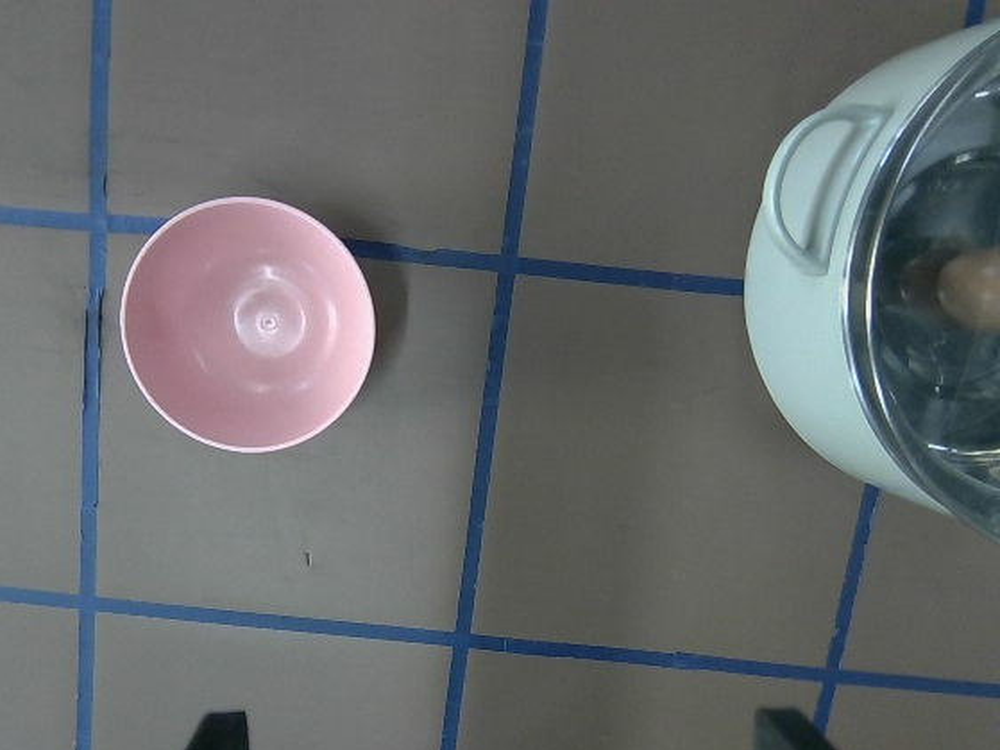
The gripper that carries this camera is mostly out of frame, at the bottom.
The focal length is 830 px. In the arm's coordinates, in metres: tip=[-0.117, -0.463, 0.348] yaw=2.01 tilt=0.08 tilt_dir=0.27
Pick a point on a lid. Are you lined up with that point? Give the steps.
Lid: at (922, 314)
Where the gripper would land: (461, 422)
Gap right in the image: about 0.244 m
Gap up in the image: about 0.066 m
Image right, in the arm's axes = (cos(yaw), sin(yaw)) = (cos(2.01), sin(2.01)) = (-0.425, 0.905)
Image up, in the arm's axes = (-sin(yaw), cos(yaw)) = (-0.905, -0.425)
Move = gap right * image right + gap up * image up = 0.244 * (-0.425, 0.905) + 0.066 * (-0.905, -0.425) = (-0.163, 0.193) m
New position = tip + move = (-0.117, -0.463) + (-0.163, 0.193) = (-0.280, -0.270) m
Distance to move = sqrt((-0.163)^2 + 0.193^2) = 0.253 m
Lined up (within 0.02 m)? 0.253 >= 0.02, so no
